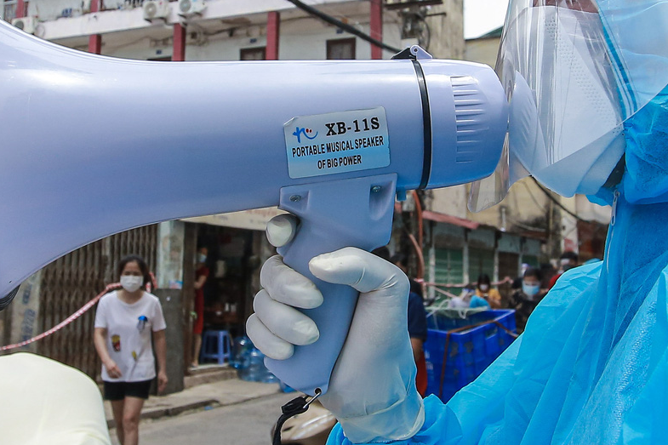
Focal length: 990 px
Quick one: depth of the white face mask at column 565, row 99 (centimetres)? Roughly 71.8 centimeters
